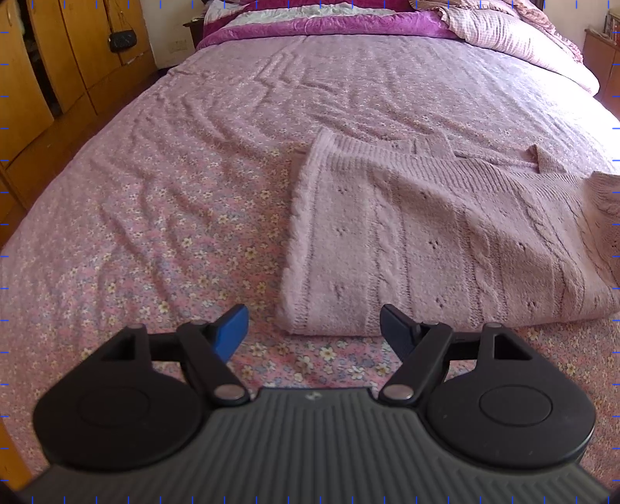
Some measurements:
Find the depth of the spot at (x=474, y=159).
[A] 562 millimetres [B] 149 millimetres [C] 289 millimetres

[C]

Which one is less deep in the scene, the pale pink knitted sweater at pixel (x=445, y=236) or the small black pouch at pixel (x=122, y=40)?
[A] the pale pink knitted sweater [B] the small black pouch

[A]

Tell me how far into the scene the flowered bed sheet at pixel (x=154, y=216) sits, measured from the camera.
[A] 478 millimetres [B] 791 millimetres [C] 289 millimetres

[C]

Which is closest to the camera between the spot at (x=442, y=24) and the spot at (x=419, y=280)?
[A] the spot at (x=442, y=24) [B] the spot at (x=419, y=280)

[B]

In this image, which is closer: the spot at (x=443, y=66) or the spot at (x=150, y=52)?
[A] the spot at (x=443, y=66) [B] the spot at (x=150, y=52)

[A]

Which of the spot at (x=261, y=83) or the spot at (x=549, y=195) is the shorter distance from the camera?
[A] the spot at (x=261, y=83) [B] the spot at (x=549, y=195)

[B]

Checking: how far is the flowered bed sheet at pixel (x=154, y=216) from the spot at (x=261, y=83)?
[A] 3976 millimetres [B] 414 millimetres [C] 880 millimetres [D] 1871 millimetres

[B]

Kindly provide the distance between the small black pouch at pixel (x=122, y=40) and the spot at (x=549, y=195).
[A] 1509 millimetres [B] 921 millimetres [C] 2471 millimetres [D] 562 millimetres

[C]

